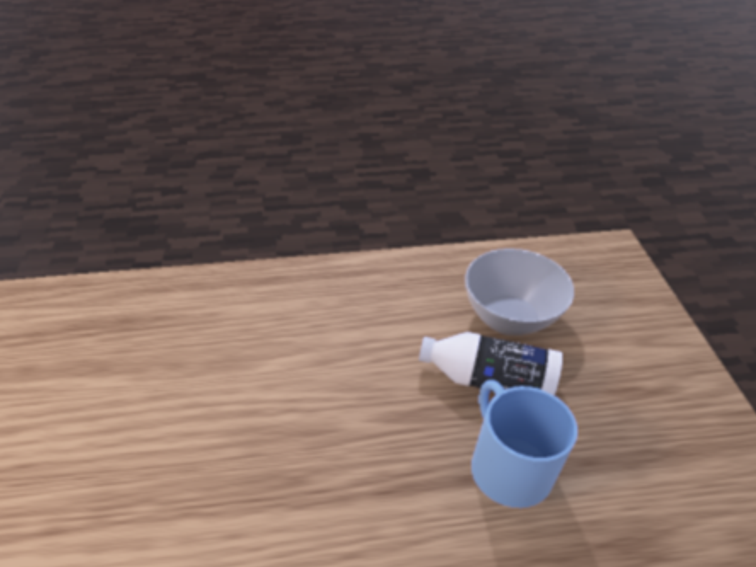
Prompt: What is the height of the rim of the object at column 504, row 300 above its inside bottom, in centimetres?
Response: 5.7 cm.

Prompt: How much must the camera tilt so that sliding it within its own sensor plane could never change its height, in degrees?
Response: 47 degrees.

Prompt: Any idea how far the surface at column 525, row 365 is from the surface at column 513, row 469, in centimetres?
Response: 14.8 cm.

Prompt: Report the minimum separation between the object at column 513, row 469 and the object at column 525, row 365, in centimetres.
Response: 2.5 cm.

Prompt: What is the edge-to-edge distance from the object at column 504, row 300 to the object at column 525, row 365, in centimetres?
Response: 2.3 cm.

